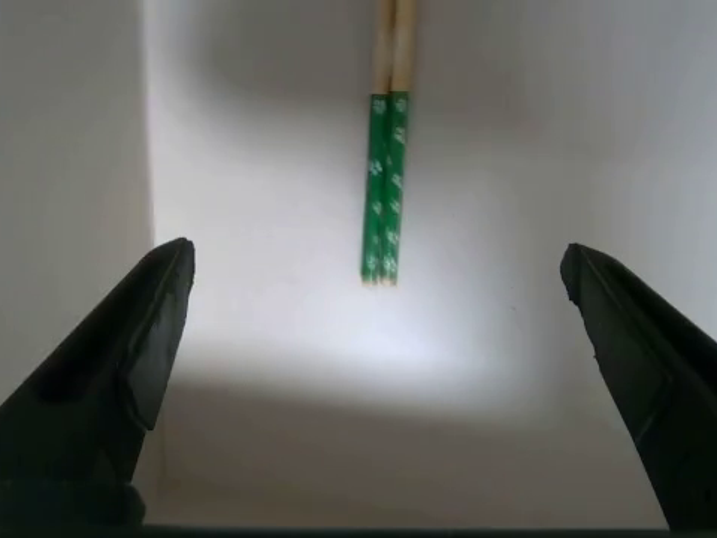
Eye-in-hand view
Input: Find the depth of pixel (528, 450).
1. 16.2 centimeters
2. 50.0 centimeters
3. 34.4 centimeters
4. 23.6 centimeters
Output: 4
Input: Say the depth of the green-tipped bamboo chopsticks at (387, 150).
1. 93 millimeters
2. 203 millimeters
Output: 2
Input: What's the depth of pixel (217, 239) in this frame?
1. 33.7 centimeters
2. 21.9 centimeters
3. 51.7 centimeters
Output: 2
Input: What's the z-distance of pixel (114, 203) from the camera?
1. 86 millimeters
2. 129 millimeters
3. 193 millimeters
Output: 3
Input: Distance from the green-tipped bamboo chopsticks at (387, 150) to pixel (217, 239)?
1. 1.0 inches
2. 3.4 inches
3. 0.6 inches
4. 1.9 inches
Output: 2
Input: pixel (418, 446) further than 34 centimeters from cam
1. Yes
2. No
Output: 2
